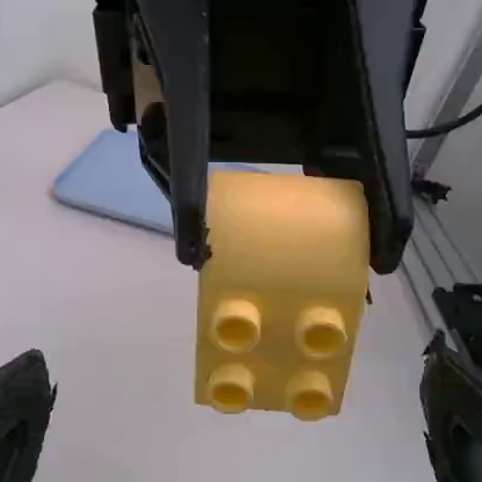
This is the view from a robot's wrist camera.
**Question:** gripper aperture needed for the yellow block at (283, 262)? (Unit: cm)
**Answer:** 3.1 cm.

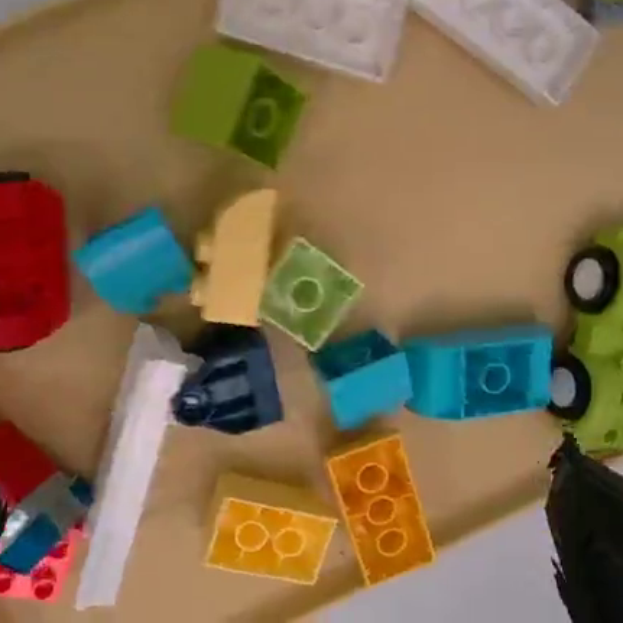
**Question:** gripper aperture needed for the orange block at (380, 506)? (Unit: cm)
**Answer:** 3.1 cm.

